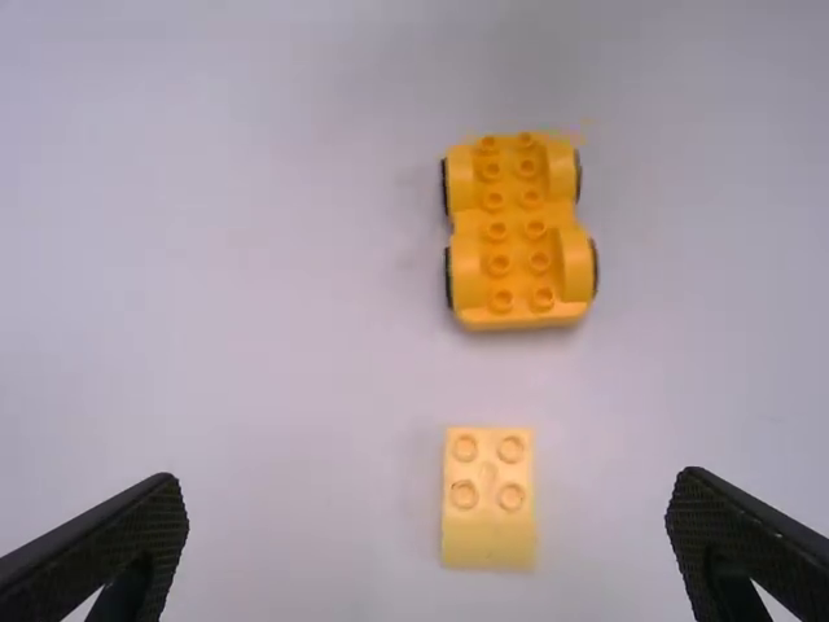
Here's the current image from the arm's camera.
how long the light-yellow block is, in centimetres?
approximately 4.8 cm
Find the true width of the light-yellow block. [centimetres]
approximately 3.1 cm
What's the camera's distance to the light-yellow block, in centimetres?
approximately 17.3 cm
